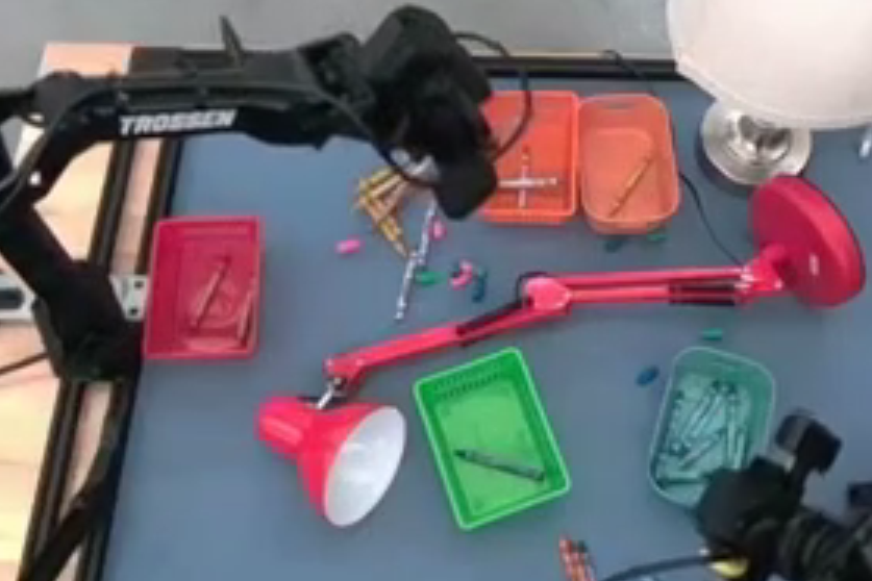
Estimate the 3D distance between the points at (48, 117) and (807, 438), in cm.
60.2
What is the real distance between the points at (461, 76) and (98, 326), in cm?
40.7
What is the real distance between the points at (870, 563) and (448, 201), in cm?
47.8
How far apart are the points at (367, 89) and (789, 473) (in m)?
0.459
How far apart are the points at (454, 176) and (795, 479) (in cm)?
39.4
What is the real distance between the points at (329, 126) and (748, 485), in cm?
43.1
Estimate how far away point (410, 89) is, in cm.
84.7
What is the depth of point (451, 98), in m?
0.898
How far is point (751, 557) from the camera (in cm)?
71.2
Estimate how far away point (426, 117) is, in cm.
89.8
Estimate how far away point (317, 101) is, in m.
0.798
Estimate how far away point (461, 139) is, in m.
0.935
